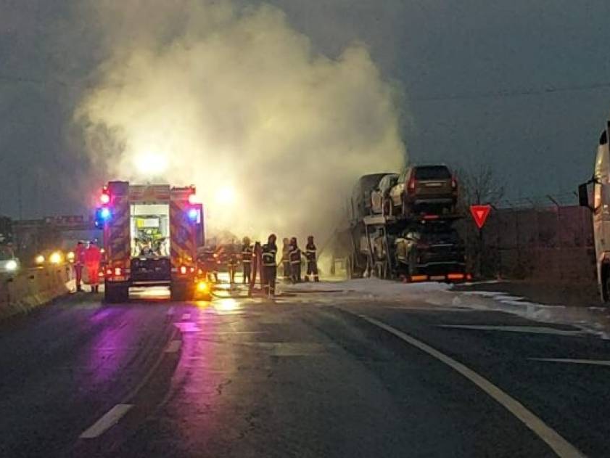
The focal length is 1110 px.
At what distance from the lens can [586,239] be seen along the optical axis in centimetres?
4009

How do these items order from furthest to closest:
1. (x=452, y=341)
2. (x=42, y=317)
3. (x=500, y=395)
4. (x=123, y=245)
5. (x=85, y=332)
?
(x=123, y=245) → (x=42, y=317) → (x=85, y=332) → (x=452, y=341) → (x=500, y=395)

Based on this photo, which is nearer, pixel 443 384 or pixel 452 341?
pixel 443 384

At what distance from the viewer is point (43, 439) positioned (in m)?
9.31

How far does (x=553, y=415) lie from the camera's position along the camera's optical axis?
32.2ft

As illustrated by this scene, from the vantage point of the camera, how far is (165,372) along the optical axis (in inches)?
534

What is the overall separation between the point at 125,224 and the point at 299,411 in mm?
21331

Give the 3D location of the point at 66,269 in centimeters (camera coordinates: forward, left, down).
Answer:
(4043, 869, 148)

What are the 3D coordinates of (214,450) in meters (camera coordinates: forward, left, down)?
(8.63, 0.71, 1.72)

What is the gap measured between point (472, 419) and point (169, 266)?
21836 millimetres

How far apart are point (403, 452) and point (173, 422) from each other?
249 centimetres

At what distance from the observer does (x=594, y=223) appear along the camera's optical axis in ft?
78.8

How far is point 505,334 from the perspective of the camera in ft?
57.2

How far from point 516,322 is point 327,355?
5966 millimetres

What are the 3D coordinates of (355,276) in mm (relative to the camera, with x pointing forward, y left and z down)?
(44884, -2059, 1941)

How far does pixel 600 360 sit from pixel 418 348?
2834 mm

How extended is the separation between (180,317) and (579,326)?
8.62m

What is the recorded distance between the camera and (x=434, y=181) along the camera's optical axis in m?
36.2

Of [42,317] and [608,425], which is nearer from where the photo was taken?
[608,425]

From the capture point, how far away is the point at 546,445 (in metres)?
8.49

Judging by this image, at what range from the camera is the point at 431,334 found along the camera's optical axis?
17.9 meters

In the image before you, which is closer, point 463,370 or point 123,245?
point 463,370

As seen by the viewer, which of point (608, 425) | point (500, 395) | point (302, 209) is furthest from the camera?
point (302, 209)
